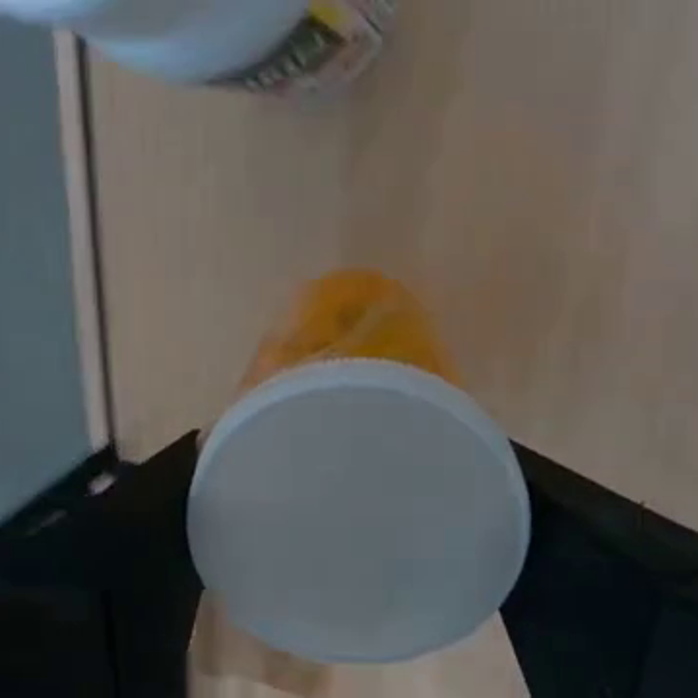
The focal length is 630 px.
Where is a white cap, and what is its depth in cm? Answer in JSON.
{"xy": [359, 514], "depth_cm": 7.7}
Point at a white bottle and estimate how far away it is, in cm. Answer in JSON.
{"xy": [285, 47], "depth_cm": 10.3}
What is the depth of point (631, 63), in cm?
13.1
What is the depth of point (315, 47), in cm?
11.0
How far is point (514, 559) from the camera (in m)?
0.08
